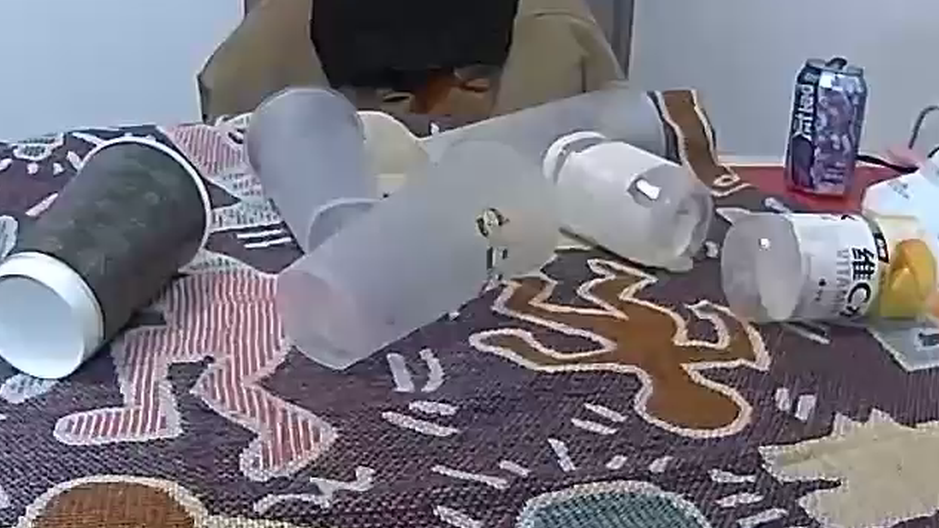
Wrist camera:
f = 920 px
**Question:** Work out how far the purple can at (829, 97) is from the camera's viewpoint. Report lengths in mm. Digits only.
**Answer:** 693

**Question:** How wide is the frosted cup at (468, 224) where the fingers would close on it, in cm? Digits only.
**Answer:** 7

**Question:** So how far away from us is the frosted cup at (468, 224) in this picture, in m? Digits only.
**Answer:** 0.48

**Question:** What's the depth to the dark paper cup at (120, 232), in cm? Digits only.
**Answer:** 46

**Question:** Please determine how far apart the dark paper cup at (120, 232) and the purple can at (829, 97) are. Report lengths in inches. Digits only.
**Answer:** 23

